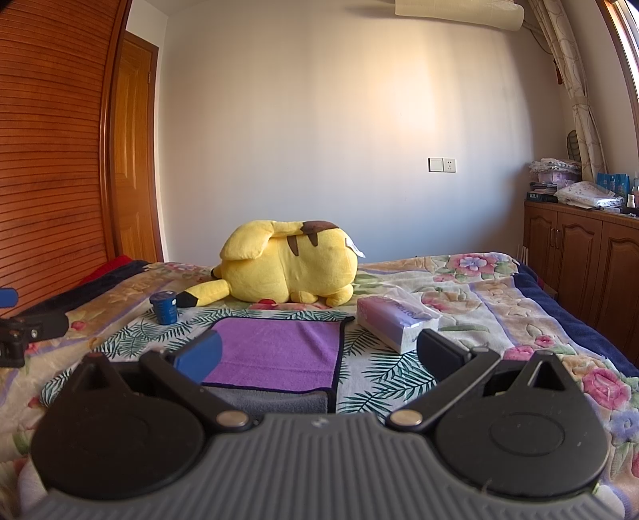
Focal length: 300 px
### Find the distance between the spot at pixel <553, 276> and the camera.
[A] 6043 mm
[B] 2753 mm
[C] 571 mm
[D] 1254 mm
D

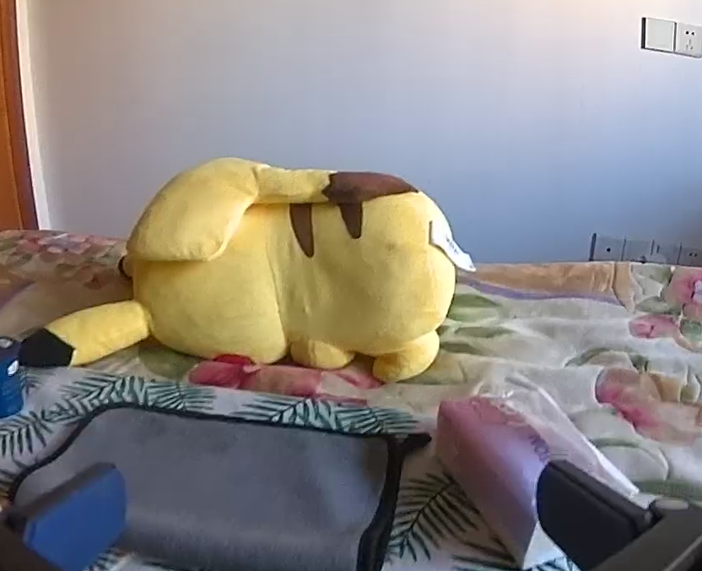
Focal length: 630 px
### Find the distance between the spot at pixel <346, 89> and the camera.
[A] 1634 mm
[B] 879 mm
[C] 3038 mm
A

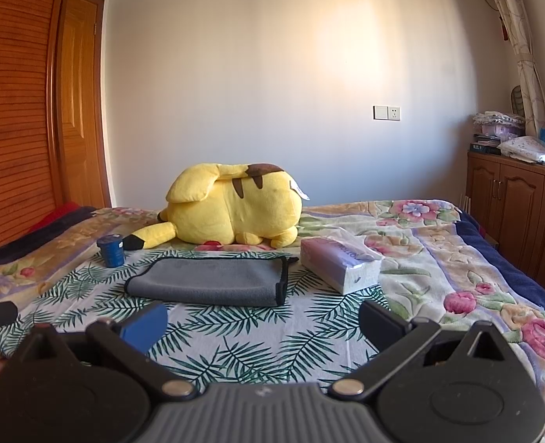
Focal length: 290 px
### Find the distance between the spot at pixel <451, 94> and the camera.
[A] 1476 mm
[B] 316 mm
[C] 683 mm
A

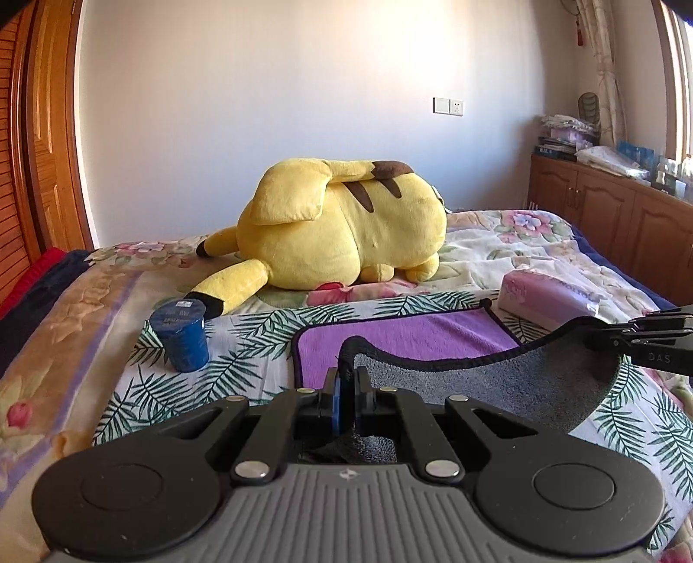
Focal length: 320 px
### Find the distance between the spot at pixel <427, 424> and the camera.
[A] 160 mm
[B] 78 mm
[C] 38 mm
B

